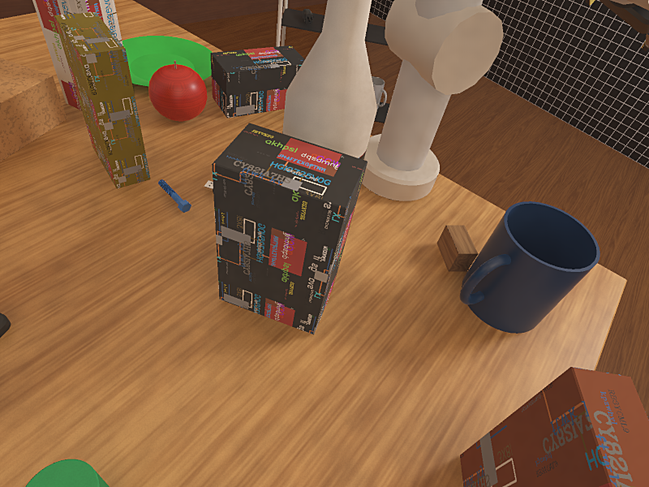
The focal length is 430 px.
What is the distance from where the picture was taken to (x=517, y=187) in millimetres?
2157

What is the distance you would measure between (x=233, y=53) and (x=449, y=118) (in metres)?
2.153

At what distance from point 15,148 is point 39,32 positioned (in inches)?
13.36

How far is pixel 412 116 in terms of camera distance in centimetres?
49.9

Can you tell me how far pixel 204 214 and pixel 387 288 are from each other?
0.748 feet

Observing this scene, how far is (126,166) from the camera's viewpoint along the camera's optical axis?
49.2 cm

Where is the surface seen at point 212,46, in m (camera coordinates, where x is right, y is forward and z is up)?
(-0.207, 0.785, 0.363)

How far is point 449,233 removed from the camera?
1.618ft

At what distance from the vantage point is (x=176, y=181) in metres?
0.529

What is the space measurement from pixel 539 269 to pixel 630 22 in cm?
33.8

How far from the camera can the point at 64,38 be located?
16.70 inches

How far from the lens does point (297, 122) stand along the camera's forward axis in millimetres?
336

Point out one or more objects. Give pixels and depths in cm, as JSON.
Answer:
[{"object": "bolt", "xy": [181, 203], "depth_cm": 48.7}, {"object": "box", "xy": [253, 79], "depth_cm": 61.3}, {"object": "mug", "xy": [523, 274], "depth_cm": 39.3}]

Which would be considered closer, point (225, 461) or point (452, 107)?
point (225, 461)

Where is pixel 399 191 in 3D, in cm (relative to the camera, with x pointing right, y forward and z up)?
(9.7, 55.0, 6.8)

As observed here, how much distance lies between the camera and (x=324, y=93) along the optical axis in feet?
1.038

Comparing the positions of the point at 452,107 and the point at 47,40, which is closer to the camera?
the point at 47,40

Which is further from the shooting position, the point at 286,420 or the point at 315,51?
the point at 286,420
